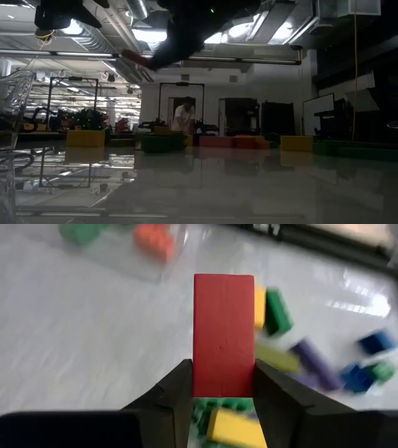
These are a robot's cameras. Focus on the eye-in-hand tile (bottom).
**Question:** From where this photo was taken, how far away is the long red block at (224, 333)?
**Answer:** approximately 3.8 in

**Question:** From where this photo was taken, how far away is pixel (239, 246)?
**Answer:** approximately 14.4 in

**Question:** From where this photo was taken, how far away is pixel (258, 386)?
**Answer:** approximately 3.5 in

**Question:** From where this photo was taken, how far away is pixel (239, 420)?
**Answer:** approximately 7.7 in

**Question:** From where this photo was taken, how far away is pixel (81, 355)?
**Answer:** approximately 8.9 in

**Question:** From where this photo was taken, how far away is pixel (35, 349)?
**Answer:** approximately 8.6 in

